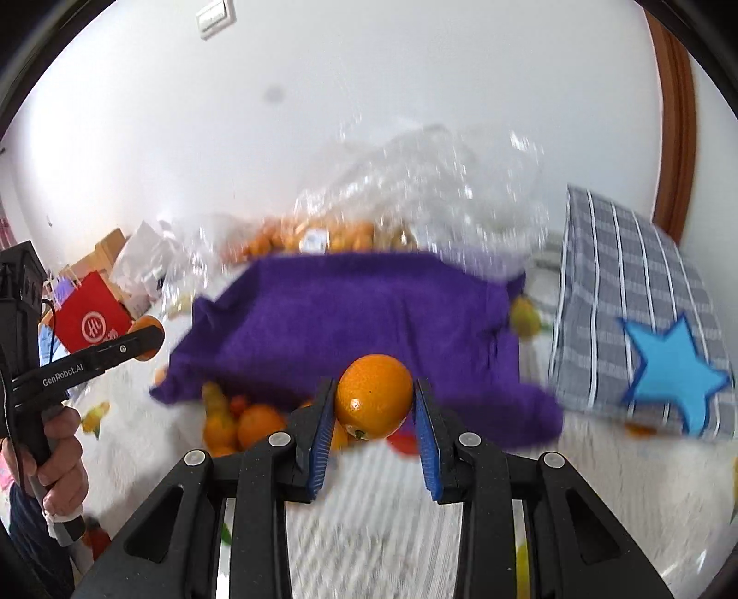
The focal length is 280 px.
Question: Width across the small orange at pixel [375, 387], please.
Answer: 30 mm.

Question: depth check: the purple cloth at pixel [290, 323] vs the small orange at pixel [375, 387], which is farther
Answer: The purple cloth.

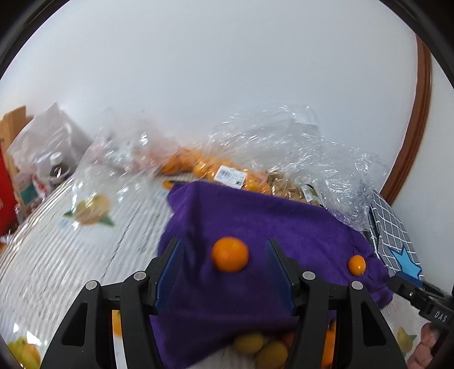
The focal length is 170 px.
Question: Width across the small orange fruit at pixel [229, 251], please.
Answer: 40 mm.

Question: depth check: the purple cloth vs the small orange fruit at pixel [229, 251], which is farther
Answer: The small orange fruit.

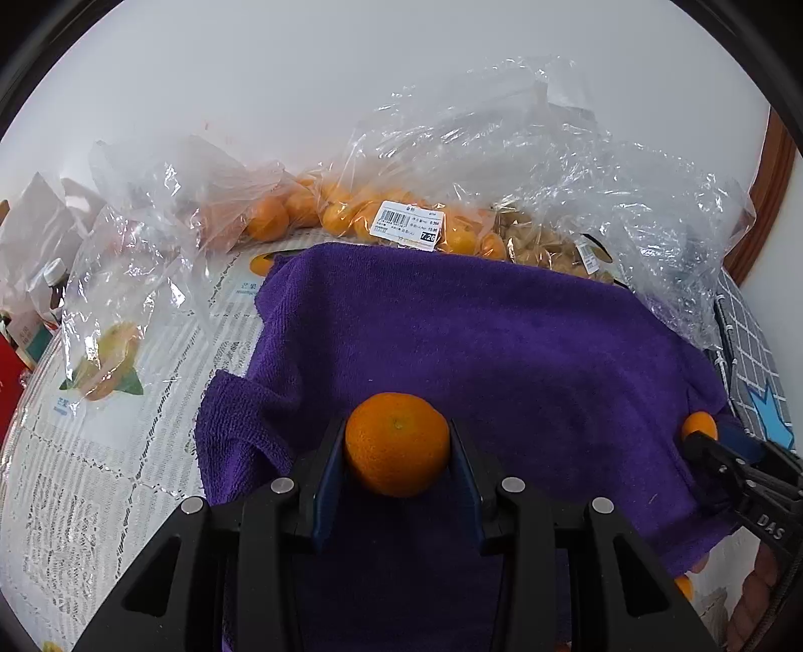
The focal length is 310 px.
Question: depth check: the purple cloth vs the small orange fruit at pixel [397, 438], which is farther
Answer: The purple cloth.

